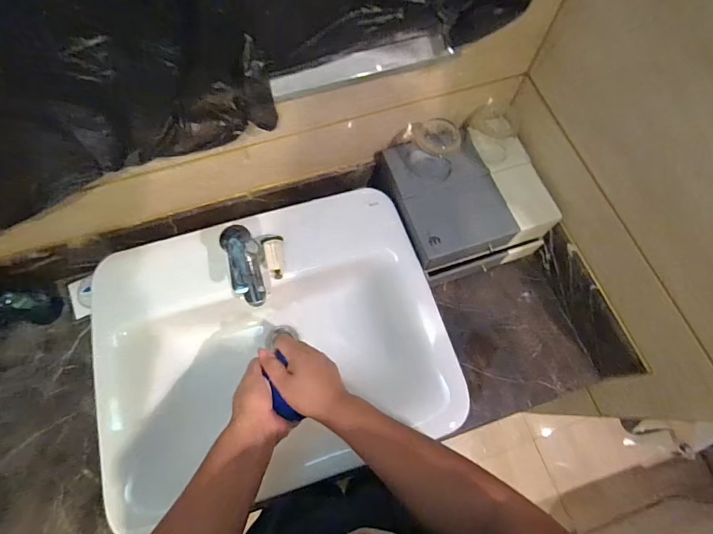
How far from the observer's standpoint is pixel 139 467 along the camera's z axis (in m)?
0.536

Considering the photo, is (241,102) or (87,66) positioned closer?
(87,66)

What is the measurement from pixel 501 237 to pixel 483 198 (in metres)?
0.076

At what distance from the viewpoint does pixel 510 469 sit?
1150 millimetres

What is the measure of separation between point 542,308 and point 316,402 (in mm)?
487

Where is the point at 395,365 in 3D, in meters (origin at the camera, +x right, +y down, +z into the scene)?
(0.065, 0.165, 0.628)

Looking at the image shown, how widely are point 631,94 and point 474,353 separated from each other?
450mm

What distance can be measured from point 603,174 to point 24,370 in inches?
39.31

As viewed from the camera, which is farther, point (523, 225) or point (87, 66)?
point (523, 225)

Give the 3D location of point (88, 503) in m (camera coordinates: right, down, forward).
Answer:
(-0.431, 0.381, 0.609)

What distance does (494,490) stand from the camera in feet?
1.102

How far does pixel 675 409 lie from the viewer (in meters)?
0.566

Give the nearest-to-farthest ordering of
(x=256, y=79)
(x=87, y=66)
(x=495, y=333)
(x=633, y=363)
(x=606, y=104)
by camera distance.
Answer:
(x=87, y=66) < (x=256, y=79) < (x=606, y=104) < (x=633, y=363) < (x=495, y=333)

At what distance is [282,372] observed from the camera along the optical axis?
473mm

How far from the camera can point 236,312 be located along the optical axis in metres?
0.707

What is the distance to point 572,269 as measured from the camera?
0.660m

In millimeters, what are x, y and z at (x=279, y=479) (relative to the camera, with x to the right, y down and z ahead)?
(-129, 359, 637)

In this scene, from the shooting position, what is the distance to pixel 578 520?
3.665 ft

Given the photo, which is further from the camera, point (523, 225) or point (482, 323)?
point (482, 323)

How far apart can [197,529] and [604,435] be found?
3.983 ft

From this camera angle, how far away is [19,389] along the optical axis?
0.643 m

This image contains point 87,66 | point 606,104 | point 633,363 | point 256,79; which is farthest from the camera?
point 633,363

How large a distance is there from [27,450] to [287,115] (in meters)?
0.679
